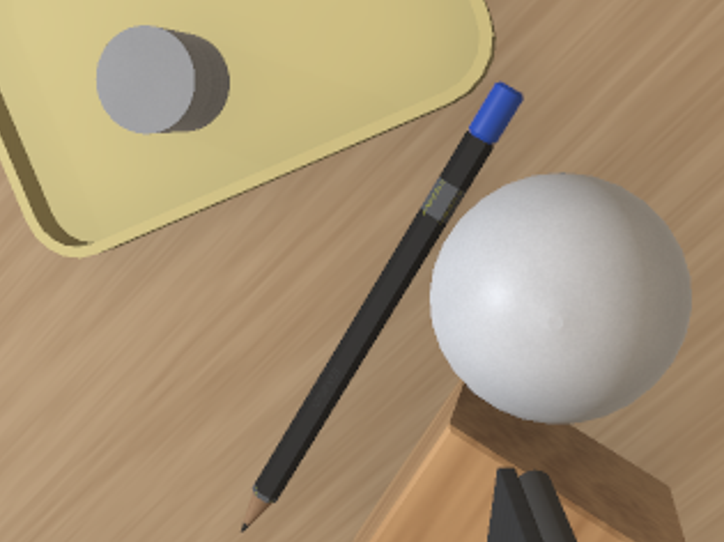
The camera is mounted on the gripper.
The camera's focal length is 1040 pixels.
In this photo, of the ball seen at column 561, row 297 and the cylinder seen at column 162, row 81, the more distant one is the cylinder.
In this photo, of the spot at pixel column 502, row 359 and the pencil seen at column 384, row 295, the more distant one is the pencil seen at column 384, row 295.
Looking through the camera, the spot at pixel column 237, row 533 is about 29.6 centimetres away.
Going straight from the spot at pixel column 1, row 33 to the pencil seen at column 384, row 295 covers 12.9 centimetres.
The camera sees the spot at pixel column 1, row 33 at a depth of 28.4 centimetres.
